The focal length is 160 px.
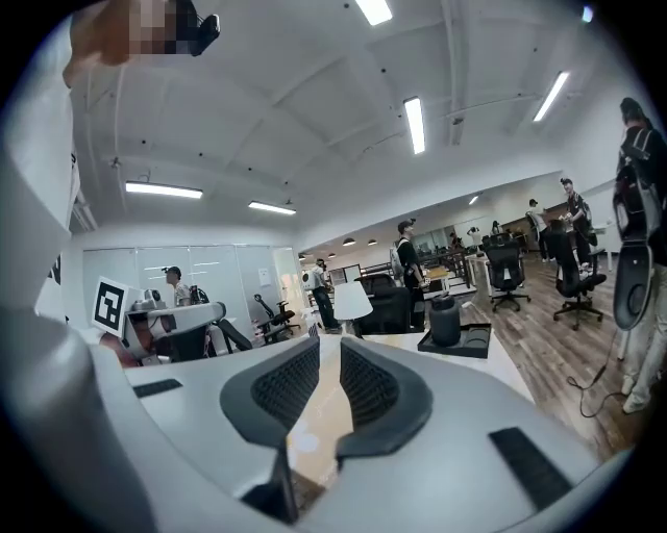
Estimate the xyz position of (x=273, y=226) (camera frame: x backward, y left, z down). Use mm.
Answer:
(-4778, 1820, -1169)

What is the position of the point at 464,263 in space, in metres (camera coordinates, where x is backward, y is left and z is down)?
(-2.959, -3.027, 0.017)

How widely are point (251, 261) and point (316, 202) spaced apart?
2.656m

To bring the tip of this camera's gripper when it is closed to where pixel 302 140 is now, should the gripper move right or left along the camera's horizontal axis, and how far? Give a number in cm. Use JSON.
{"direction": "left", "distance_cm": 54.3}

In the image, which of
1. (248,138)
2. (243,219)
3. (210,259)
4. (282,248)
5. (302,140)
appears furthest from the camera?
(282,248)

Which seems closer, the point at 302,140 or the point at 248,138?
the point at 248,138

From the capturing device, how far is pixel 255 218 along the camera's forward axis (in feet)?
14.070

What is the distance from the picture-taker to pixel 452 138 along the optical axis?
244.0 cm

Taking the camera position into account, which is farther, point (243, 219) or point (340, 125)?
point (243, 219)

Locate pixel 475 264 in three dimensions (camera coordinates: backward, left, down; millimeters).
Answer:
(-3144, -3637, 45)

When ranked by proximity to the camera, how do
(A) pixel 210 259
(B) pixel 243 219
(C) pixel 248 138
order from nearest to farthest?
1. (C) pixel 248 138
2. (A) pixel 210 259
3. (B) pixel 243 219

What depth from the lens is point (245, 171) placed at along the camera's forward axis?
9.532 ft

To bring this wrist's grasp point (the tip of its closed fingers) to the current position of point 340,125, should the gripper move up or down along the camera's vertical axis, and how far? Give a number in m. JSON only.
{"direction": "up", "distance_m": 2.650}

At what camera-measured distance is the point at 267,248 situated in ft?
14.490

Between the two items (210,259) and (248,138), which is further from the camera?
(210,259)

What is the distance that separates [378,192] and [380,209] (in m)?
0.479

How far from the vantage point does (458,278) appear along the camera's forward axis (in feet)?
12.037

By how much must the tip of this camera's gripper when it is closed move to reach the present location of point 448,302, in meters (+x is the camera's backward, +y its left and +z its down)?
(-0.467, -0.510, 0.115)

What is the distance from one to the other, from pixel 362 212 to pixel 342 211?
610 mm

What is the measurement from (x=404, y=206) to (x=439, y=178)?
1.048m

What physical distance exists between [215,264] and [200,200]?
5.380ft

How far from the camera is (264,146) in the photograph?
2.476 meters

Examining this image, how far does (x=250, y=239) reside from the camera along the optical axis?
13.142ft

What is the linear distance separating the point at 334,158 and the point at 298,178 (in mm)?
1029

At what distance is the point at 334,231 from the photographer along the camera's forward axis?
14.865ft

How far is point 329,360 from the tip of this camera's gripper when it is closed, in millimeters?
788

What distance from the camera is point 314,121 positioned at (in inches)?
87.70
